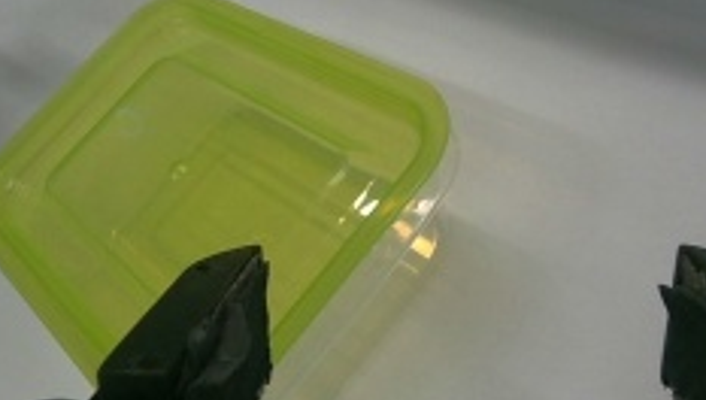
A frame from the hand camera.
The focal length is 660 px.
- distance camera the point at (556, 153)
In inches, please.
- 8.1 inches
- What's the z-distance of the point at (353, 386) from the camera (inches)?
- 7.6 inches
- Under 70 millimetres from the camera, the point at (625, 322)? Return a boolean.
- false
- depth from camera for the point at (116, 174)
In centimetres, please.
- 24.7 centimetres
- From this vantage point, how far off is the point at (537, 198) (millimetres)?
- 200 millimetres
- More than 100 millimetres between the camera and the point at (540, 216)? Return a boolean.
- true
